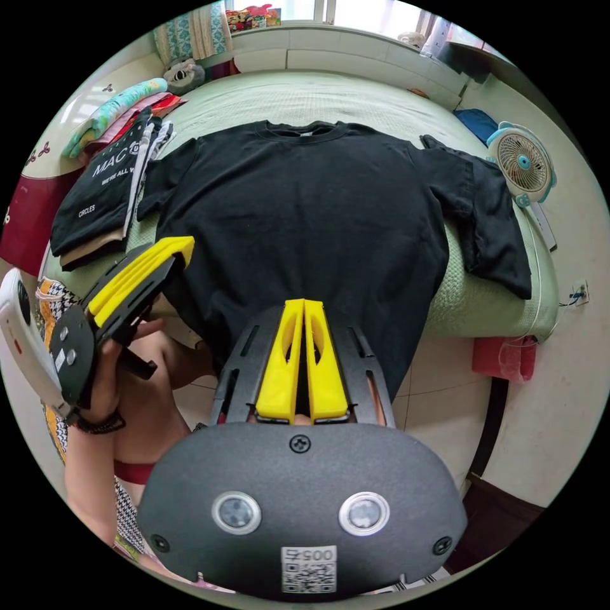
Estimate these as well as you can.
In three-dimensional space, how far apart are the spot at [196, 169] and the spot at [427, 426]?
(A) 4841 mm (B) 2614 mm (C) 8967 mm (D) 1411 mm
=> (D)
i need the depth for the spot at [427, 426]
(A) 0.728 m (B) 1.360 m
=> (A)
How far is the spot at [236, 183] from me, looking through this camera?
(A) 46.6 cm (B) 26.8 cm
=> (B)
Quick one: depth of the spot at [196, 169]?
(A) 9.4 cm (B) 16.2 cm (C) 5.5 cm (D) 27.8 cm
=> (D)
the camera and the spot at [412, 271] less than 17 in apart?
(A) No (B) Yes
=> (B)
